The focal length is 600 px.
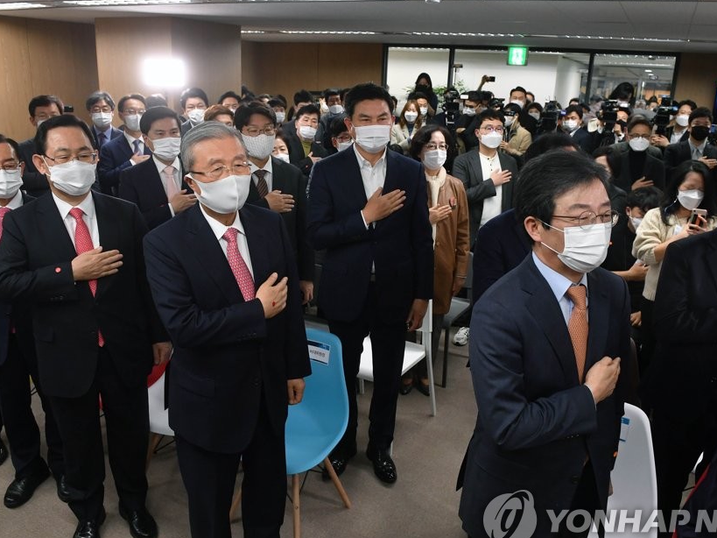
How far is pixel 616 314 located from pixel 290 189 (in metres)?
2.29

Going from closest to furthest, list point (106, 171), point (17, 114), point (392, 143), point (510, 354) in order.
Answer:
point (510, 354), point (106, 171), point (392, 143), point (17, 114)

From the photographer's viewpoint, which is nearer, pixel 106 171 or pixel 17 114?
pixel 106 171

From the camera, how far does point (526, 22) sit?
8221 mm

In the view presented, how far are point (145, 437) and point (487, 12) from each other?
662 cm

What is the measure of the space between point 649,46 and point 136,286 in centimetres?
1227

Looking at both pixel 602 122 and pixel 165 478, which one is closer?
pixel 165 478

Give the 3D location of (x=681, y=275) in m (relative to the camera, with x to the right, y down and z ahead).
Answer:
(1.22, 0.03, 2.26)

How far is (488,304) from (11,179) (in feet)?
7.29

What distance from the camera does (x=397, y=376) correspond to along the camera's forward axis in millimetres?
3009

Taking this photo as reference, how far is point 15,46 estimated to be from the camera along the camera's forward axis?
33.6 feet

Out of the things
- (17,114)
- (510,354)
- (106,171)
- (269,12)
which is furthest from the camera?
(17,114)

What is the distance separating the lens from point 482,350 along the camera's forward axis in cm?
153

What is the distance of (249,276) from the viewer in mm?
2053

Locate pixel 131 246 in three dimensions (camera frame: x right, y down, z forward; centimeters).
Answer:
(-93, -9, 245)

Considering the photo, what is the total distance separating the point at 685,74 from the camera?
13.2m

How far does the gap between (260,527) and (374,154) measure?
1691 millimetres

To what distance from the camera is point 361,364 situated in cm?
335

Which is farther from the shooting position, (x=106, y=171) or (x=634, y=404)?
(x=106, y=171)

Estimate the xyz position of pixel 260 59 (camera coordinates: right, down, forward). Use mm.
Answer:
(-2613, -5587, 16056)

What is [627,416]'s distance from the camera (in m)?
2.03

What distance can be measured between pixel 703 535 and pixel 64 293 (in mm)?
2276

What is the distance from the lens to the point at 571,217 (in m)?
1.56
